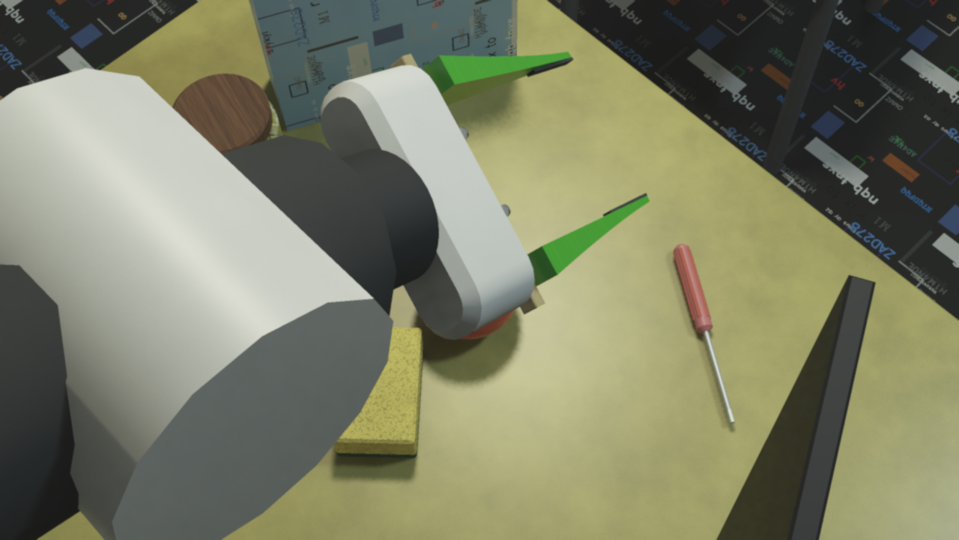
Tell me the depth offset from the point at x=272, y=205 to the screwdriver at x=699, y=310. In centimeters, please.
54.7 centimetres
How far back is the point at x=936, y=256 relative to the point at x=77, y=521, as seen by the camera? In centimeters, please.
106.2 centimetres
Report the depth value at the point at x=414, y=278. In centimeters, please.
46.1 centimetres
